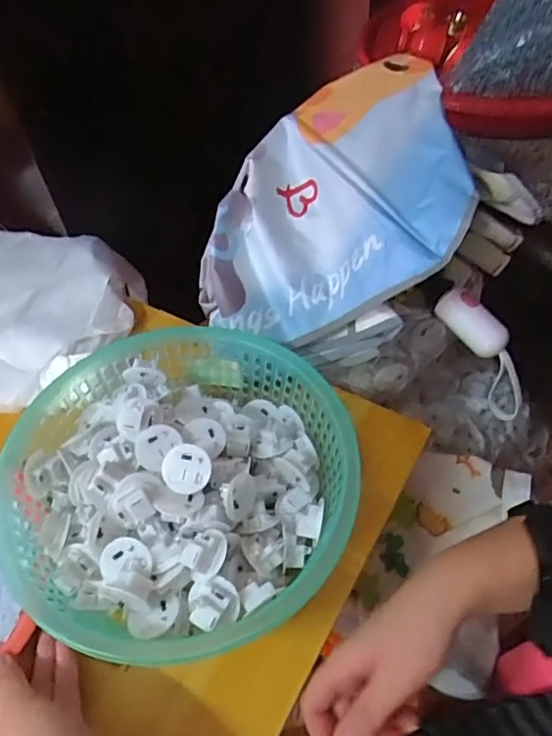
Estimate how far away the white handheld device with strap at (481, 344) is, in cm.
48.4
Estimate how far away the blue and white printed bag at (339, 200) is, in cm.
48.9
